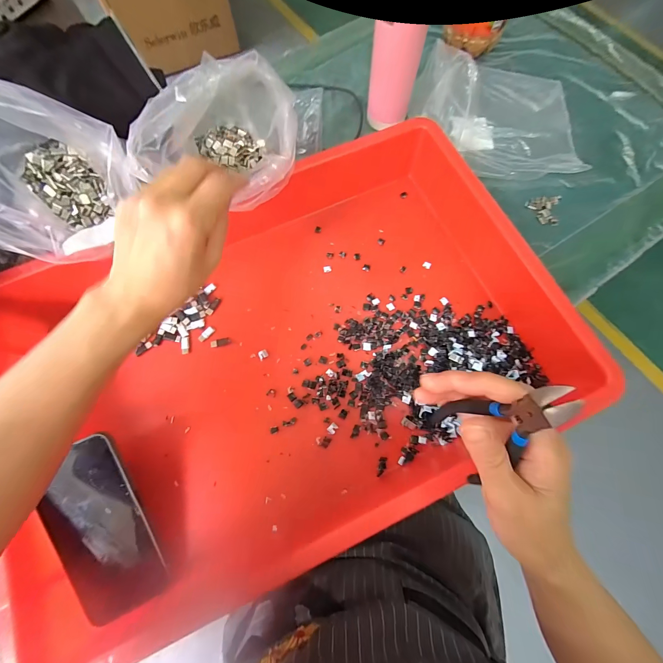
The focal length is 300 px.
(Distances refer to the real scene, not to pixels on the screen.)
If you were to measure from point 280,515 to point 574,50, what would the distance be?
0.81 meters

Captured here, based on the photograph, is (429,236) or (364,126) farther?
(364,126)

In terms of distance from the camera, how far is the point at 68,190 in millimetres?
333

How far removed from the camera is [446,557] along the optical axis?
391 mm

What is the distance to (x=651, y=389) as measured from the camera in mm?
1122

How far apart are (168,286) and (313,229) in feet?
0.79

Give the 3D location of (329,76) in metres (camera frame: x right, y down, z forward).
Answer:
(-0.003, -0.410, 0.486)

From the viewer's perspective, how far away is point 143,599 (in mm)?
284

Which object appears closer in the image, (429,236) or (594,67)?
(429,236)

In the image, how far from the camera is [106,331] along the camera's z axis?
20.3 centimetres

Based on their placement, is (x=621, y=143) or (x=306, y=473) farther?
(x=621, y=143)

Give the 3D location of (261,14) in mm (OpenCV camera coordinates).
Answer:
(-313, -1422, 1356)

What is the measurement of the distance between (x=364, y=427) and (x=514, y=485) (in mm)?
177

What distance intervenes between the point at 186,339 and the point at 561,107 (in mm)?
626

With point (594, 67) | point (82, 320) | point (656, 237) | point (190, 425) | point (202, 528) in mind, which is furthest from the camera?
point (594, 67)

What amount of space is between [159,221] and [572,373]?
1.284 ft

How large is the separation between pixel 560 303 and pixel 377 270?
0.648 ft

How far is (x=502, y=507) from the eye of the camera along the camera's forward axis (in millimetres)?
181

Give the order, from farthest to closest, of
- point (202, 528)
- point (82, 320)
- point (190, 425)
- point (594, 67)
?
point (594, 67), point (190, 425), point (202, 528), point (82, 320)

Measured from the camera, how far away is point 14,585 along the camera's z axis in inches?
9.61

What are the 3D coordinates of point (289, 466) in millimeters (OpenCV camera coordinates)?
(-45, 146, 327)

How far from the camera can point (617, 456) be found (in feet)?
4.85

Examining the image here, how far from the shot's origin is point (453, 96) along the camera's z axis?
0.40m
